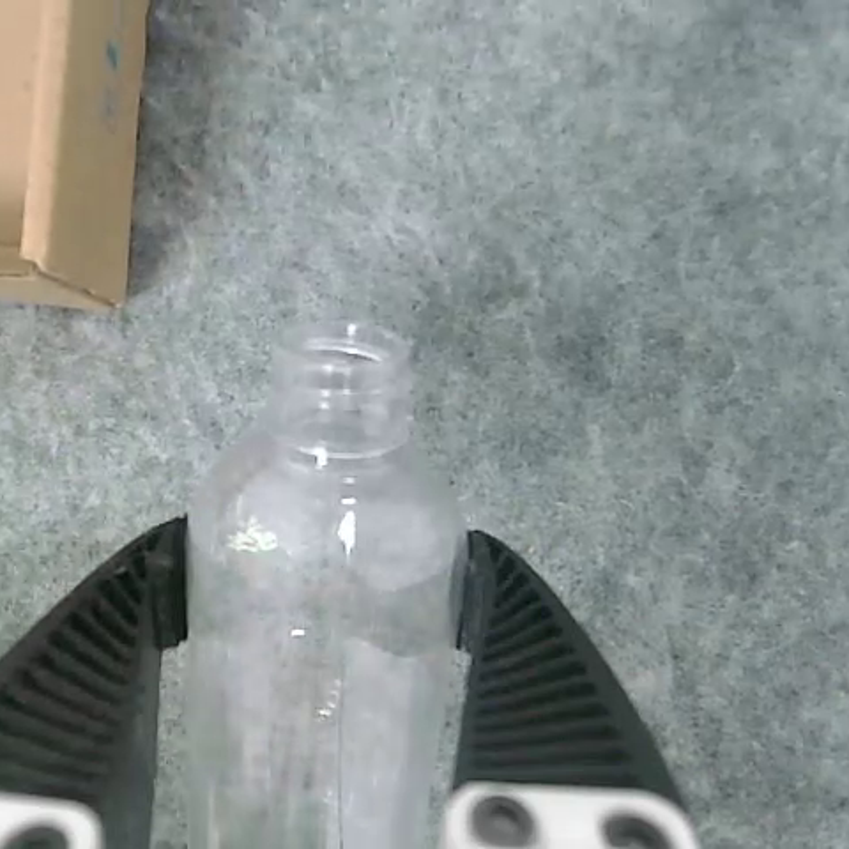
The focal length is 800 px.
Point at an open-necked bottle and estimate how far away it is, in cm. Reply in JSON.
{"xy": [328, 531], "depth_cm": 13.0}
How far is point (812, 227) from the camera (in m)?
0.190
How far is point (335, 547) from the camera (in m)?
0.130
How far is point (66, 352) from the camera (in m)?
0.193
